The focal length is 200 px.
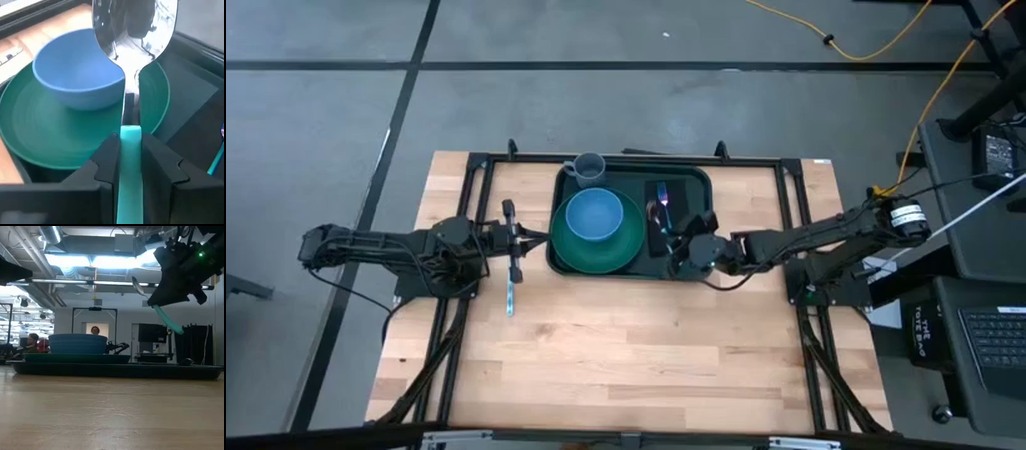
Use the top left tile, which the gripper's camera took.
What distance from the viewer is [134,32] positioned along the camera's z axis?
130 millimetres

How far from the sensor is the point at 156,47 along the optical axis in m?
0.127

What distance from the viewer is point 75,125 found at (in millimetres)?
296

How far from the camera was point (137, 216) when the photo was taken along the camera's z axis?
0.096 meters

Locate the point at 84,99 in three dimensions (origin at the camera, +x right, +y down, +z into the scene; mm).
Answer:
(-33, -15, 243)

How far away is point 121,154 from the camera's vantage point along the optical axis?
0.098 metres

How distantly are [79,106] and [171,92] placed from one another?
0.506 ft

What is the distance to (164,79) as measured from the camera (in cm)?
29.5

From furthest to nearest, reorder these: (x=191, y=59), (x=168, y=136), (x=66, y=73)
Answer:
1. (x=191, y=59)
2. (x=66, y=73)
3. (x=168, y=136)

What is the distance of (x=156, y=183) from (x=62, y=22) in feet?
1.756

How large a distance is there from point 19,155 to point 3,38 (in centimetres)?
38.6

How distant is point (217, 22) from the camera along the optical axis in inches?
85.59

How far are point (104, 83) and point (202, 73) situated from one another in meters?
0.171

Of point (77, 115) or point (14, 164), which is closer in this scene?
point (14, 164)

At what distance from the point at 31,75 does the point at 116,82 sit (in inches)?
7.06

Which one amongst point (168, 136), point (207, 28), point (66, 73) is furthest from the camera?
point (207, 28)

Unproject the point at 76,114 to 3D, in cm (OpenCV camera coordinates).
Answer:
(-5.4, 0.4, 30.8)

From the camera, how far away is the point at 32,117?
305mm

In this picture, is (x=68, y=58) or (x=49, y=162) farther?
(x=68, y=58)

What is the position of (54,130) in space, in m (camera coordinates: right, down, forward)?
(-0.083, 0.027, 0.293)

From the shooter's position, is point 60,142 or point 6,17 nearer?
point 60,142

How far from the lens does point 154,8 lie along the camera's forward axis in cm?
12.7

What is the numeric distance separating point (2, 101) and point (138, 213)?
0.274 m
